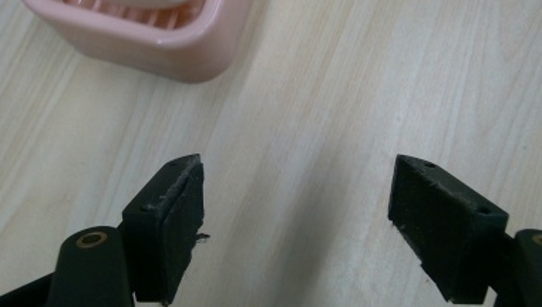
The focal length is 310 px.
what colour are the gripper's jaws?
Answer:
black
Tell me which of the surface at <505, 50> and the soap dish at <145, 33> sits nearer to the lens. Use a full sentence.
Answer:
Between the surface at <505, 50> and the soap dish at <145, 33>, the one that comes first in depth is the soap dish at <145, 33>.
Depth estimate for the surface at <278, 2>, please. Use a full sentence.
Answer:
Relative to the camera, the surface at <278, 2> sits at a depth of 6.1 in.
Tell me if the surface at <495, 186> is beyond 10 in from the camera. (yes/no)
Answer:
No.
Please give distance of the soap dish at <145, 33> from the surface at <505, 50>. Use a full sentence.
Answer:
The distance separating the soap dish at <145, 33> and the surface at <505, 50> is roughly 6.6 in.
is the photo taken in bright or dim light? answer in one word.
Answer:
bright
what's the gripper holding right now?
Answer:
nothing, it's open and empty
